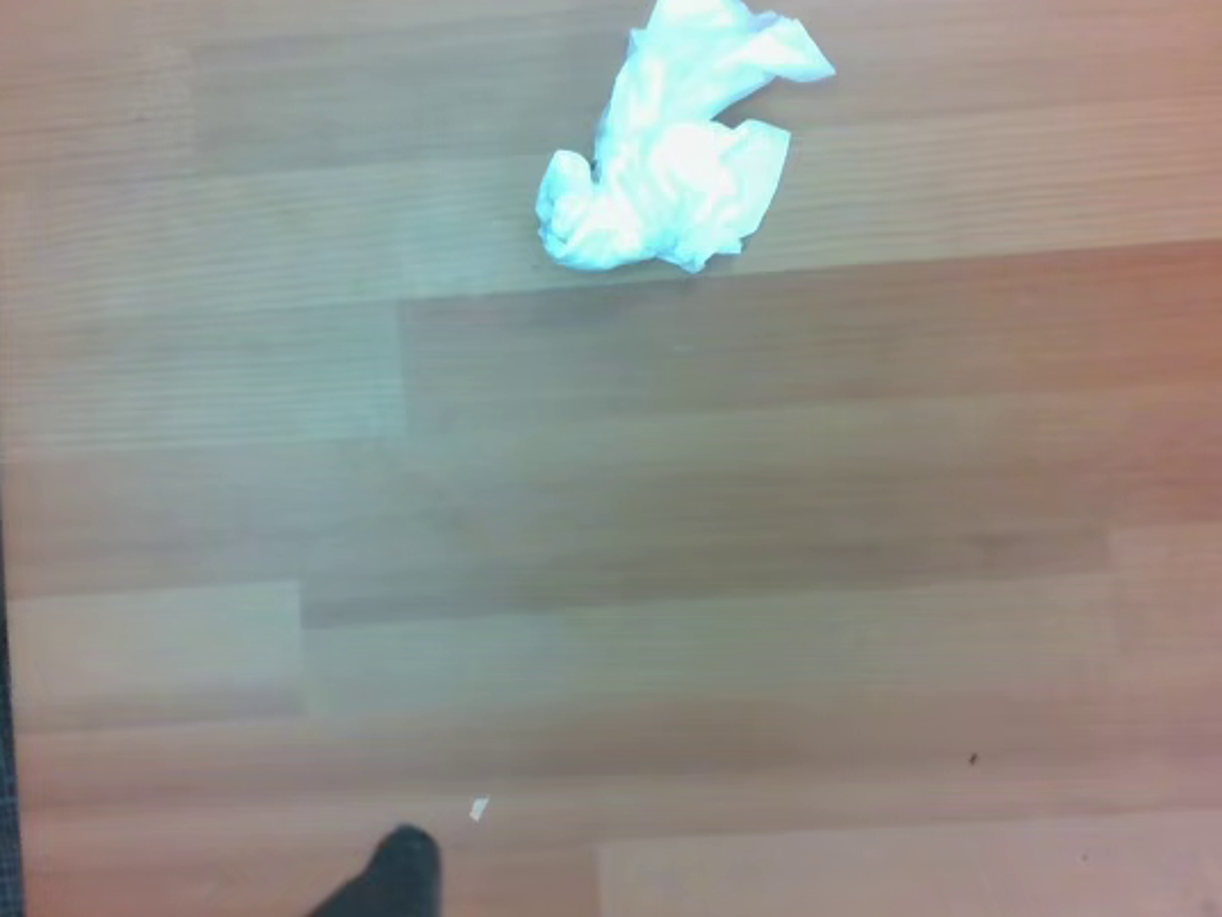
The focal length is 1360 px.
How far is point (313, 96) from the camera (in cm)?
43.9
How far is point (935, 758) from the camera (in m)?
0.426
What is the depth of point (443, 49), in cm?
43.8
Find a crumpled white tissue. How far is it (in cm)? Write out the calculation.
Location: (675, 149)
Edges: (613, 267), (756, 12)
Apparent size = √((756 − 613)² + (267 − 12)²) = 292 px
True size ≈ 9.0 cm
Depth = focal length × true size ÷ apparent size = 1360 × 9.0 ÷ 292 = 41.9 cm
